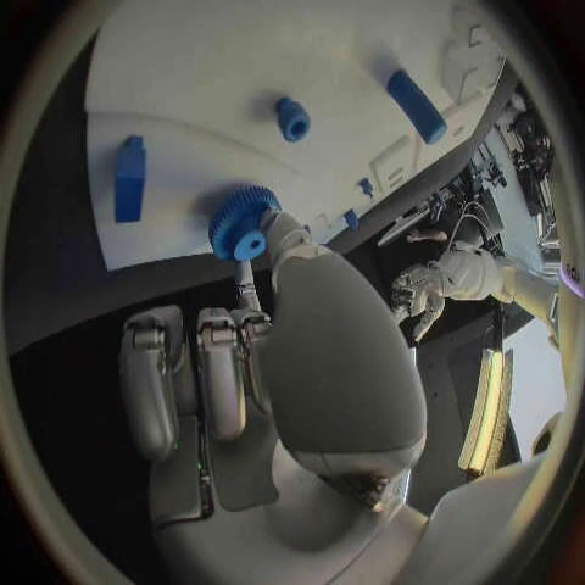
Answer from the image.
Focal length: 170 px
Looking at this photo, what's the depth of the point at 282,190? Maybe 130 mm.
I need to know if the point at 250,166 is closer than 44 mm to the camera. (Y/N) N
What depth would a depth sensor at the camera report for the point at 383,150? That's 135 mm.
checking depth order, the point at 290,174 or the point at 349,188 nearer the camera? The closer one is the point at 290,174.
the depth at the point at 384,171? 161 mm, roughly.
